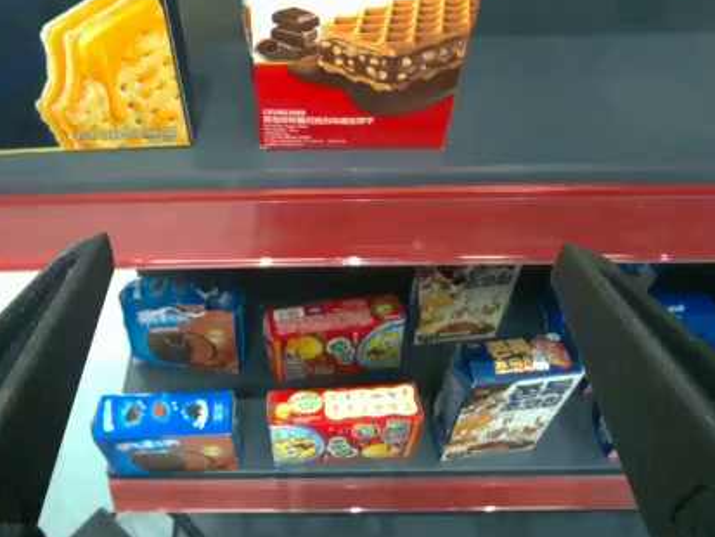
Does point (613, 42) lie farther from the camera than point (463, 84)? yes
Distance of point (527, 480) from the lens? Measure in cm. 58.9
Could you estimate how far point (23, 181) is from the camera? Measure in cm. 24.2
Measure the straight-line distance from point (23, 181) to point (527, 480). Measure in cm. 53.7
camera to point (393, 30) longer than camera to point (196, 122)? no
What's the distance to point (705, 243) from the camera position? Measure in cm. 30.4
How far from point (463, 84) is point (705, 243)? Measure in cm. 14.5
